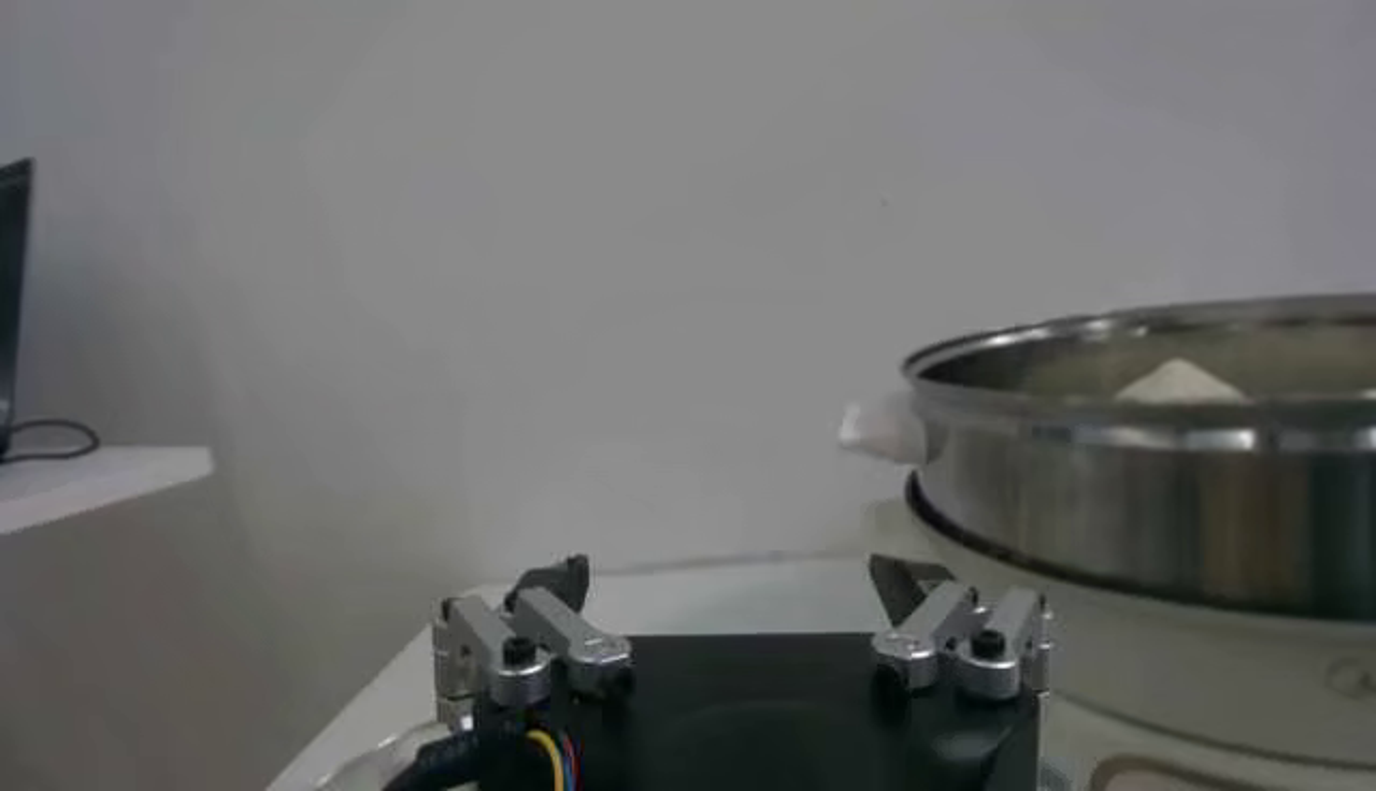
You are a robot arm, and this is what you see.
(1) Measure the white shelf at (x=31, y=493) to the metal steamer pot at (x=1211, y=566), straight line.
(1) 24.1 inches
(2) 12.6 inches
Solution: (1) 24.1 inches
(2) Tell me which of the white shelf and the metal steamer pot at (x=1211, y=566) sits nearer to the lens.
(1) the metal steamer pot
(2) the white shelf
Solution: (1) the metal steamer pot
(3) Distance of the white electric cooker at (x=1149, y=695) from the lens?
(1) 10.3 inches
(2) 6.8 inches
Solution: (1) 10.3 inches
